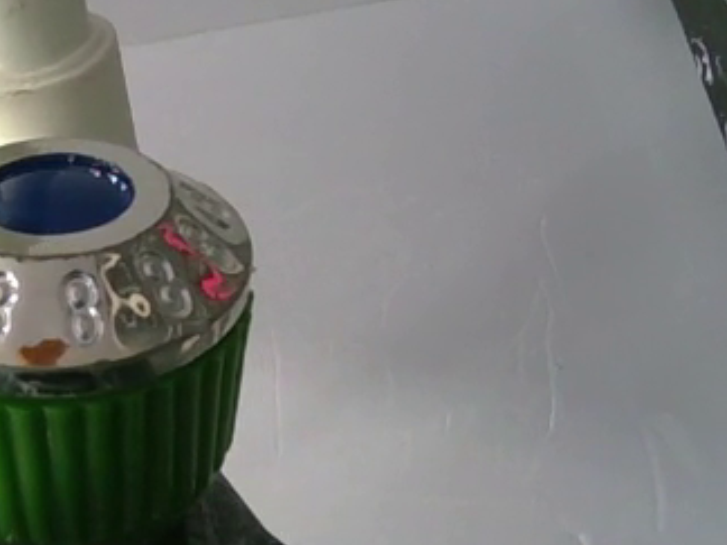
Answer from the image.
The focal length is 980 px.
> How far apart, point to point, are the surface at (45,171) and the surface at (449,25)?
As the crow flies, the surface at (45,171) to the surface at (449,25) is 75.7 centimeters.
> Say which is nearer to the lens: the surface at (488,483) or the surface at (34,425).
In this photo, of the surface at (488,483) and the surface at (34,425), the one closer to the camera is the surface at (34,425).
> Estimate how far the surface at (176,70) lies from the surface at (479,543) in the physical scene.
The surface at (176,70) lies at a distance from the surface at (479,543) of about 43.7 centimeters.
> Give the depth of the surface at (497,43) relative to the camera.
The picture puts the surface at (497,43) at a depth of 82.9 centimeters.
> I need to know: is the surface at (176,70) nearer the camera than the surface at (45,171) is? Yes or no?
no
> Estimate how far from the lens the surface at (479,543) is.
From the viewpoint of this photo, the surface at (479,543) is 66.5 centimeters away.
